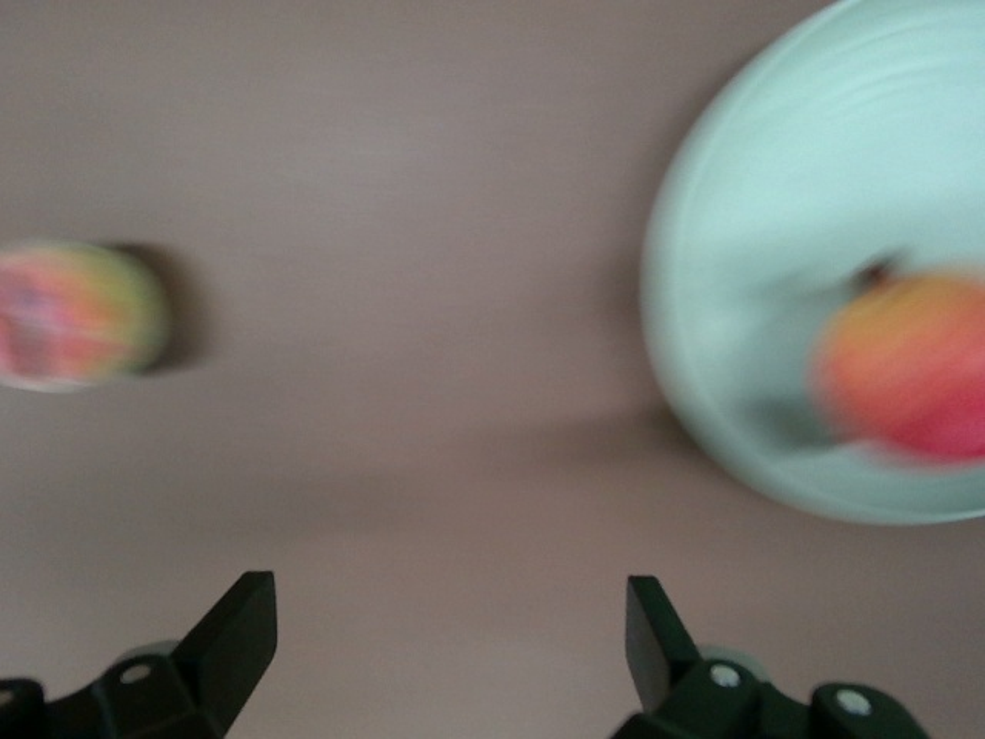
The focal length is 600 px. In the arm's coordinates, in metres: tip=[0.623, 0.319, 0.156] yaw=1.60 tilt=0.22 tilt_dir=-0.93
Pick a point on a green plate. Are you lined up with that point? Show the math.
Green plate: pixel (836, 160)
Going straight down, the gripper lands at: (526, 413)
Offset right in the image ≈ 0.137 m
Offset up in the image ≈ 0.123 m
Image right, in the arm's axes = (cos(yaw), sin(yaw)) = (cos(1.60), sin(1.60)) = (-0.029, 1.000)
Image up, in the arm's axes = (-sin(yaw), cos(yaw)) = (-1.000, -0.029)
Move = offset right × image right + offset up × image up = 0.137 × (-0.029, 1.000) + 0.123 × (-1.000, -0.029) = (-0.127, 0.133) m
Target = tip + move = (0.623, 0.319) + (-0.127, 0.133) = (0.496, 0.452) m
Distance to move = √((-0.127)² + 0.133²) = 0.184 m
Lined up (within 0.02 m)? 0.184 ≥ 0.02, so no
